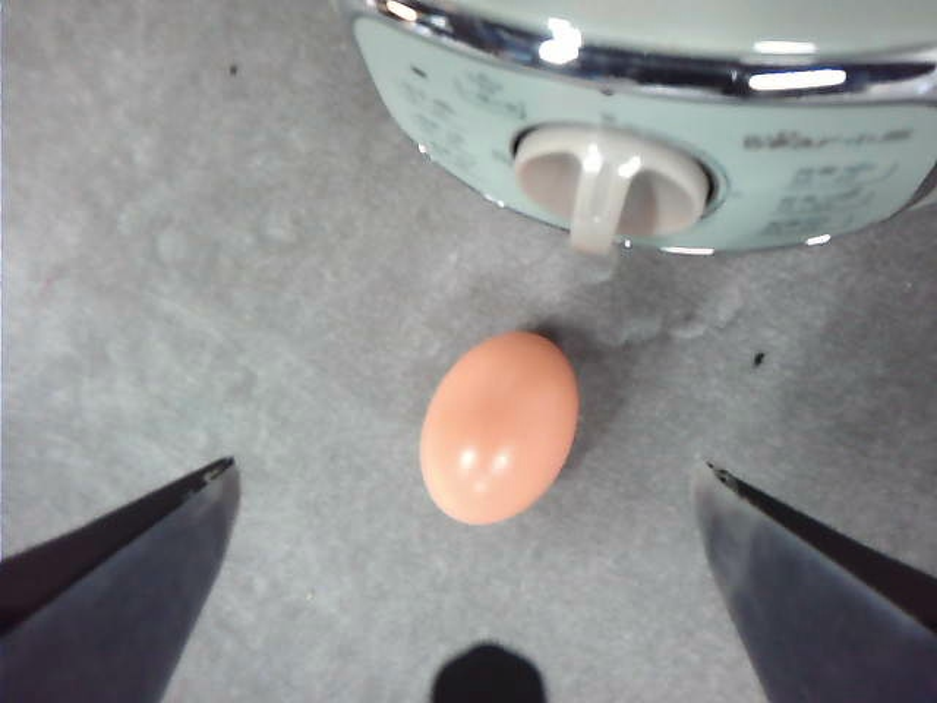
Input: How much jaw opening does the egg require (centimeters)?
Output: 4 cm
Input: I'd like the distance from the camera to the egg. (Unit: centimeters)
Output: 18 cm
